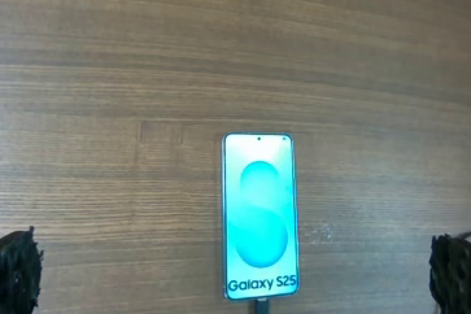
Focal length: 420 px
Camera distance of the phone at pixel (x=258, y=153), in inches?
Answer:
around 15.5 inches
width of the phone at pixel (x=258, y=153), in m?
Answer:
around 0.069 meters
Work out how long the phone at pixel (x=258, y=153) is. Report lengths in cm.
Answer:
around 14.4 centimeters
